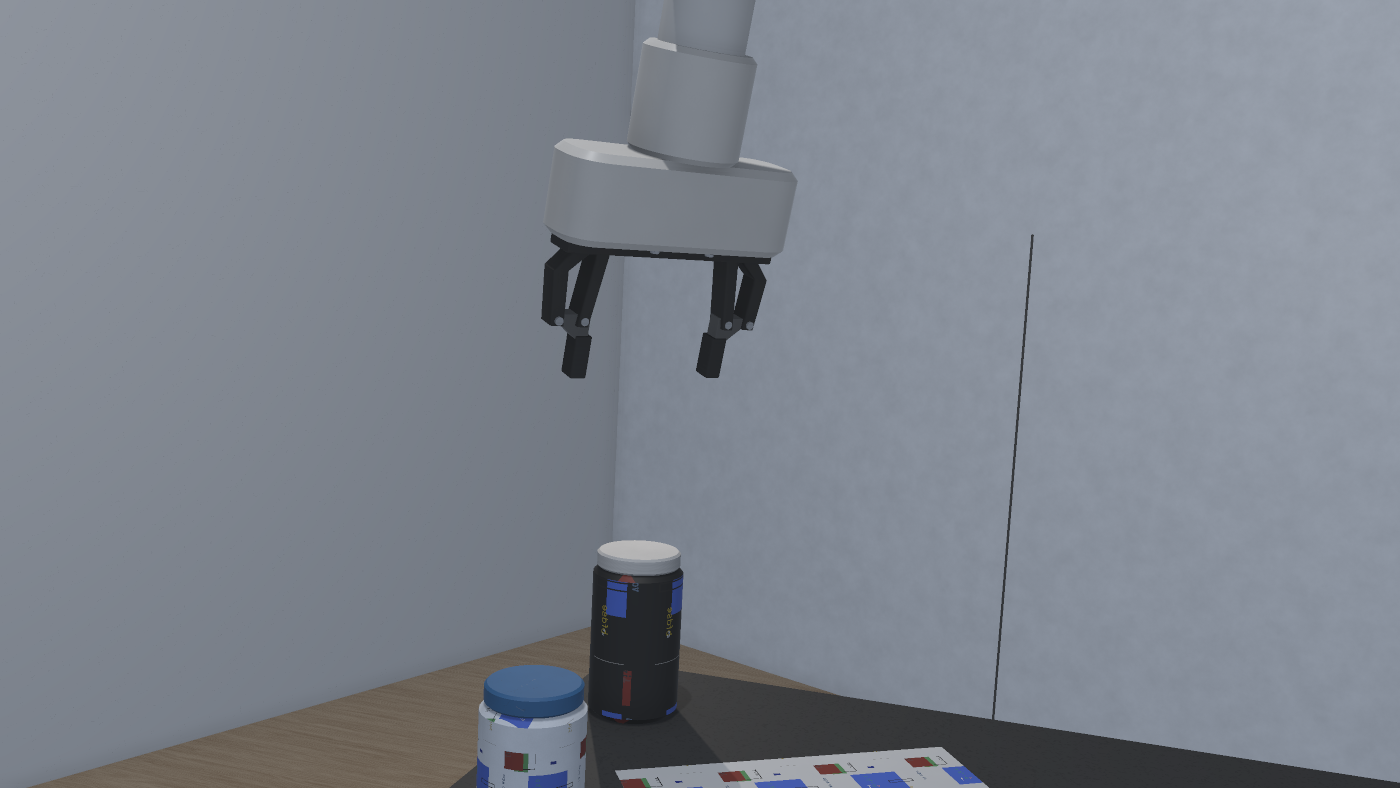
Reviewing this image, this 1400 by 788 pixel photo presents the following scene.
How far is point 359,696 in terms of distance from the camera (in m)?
3.614

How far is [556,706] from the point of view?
863 millimetres

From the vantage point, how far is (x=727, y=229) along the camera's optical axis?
66.1cm

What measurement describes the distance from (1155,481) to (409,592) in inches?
84.86

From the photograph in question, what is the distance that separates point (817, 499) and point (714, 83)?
3269 mm

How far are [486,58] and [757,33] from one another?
0.844 m

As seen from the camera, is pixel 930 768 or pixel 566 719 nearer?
pixel 566 719

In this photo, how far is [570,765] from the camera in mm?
874

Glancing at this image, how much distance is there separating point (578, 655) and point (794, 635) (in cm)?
72.0

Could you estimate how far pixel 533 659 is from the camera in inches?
157.73

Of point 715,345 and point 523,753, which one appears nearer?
point 715,345

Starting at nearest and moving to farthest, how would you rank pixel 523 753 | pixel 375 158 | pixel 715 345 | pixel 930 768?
1. pixel 715 345
2. pixel 523 753
3. pixel 930 768
4. pixel 375 158

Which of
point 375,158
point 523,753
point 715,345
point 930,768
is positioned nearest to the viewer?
point 715,345

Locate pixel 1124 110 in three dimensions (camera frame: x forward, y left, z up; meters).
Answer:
(3.150, -1.080, 0.721)

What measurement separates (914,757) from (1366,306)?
2257mm

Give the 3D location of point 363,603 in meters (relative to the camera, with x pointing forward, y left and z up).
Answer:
(3.618, 0.983, -0.612)

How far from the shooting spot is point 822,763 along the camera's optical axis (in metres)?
1.053

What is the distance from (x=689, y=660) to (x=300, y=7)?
2.298m

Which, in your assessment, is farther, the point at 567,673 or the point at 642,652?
the point at 642,652

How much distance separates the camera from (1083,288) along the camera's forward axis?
3.247 m

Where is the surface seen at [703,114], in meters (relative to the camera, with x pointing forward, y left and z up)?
(0.623, -0.002, 0.141)

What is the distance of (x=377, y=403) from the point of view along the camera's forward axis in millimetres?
3576

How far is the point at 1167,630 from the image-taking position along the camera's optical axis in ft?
10.362
